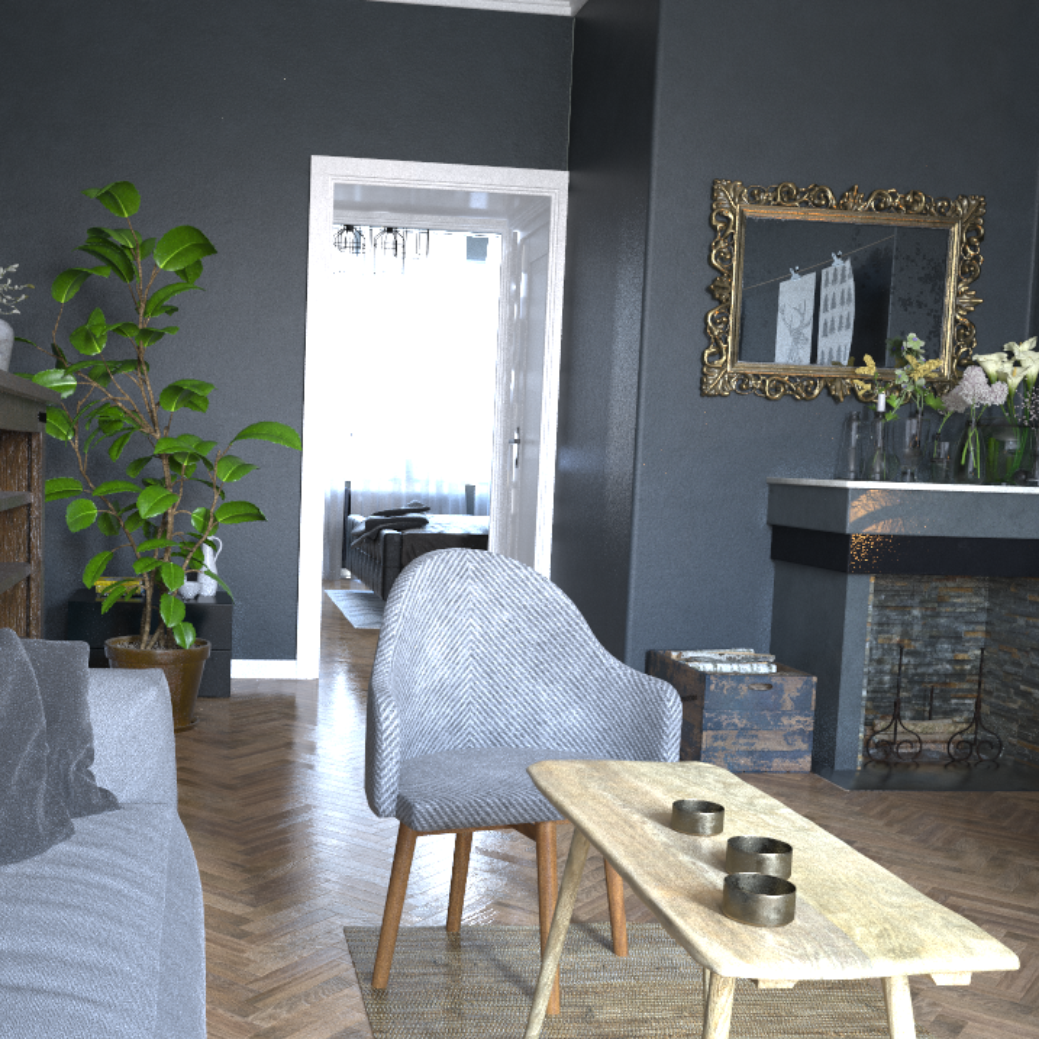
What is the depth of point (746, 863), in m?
1.43
